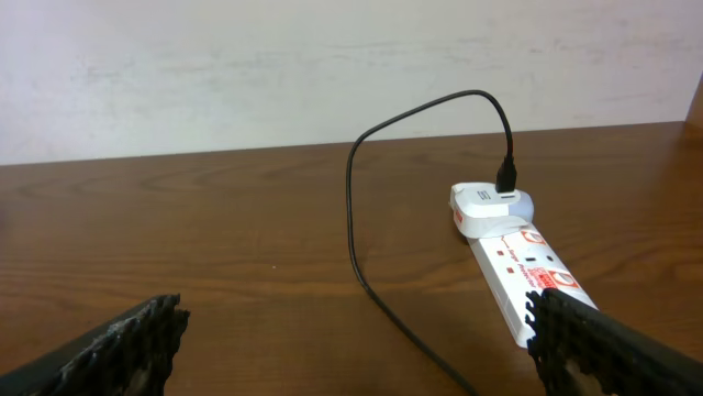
From the camera, how far is the spot at pixel 598,191? Report lengths in metres.

0.418

The spot at pixel 592,326 and the spot at pixel 414,293: which one is nearer to the camera?

spot at pixel 592,326

How far is it from the spot at pixel 103,201 over to the spot at pixel 598,191? Report lengths in metres.

0.662

distance from the spot at pixel 264,296 to the spot at pixel 592,326? Report lengths in metres.

0.292

So is the spot at pixel 215,29 further from the camera than 0.25m, would you say? Yes or no?

Yes.

checking depth order, the spot at pixel 644,244 or the spot at pixel 103,201 nearer the camera?

spot at pixel 644,244

Determine whether the spot at pixel 264,296 is located at a distance greater than 0.57m from the camera. Yes or no?

No.

From the spot at pixel 215,29, how far is the spot at pixel 644,244? Report lengths in metres.

0.599

